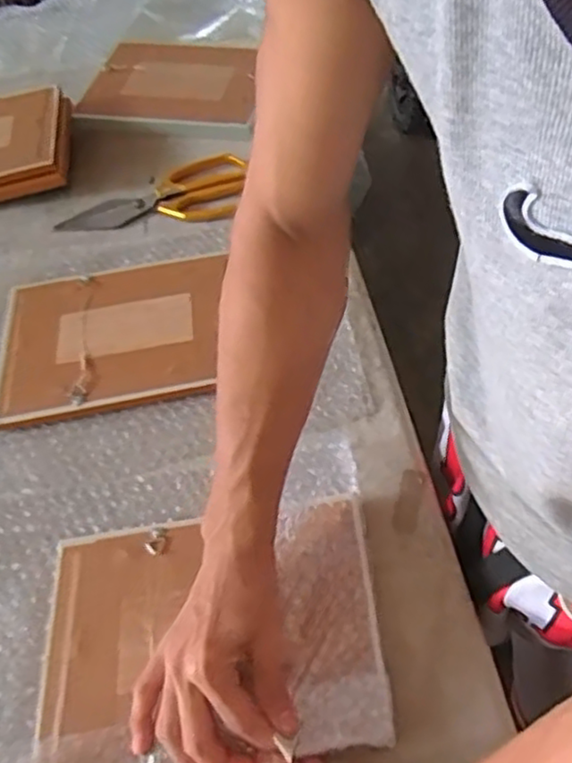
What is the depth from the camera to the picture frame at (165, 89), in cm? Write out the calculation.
Edge pixels: (74, 104), (253, 113)
Physical size parallel to the image plane: about 24.2 cm
Size in pixels = sqrt((253 - 74)^2 + (113 - 104)^2) = 179 px
Focal length: about 660 px
Distance from the camera = focal length * physical size / size in pixels = 660 * 24.2 / 179 = 89.2 cm
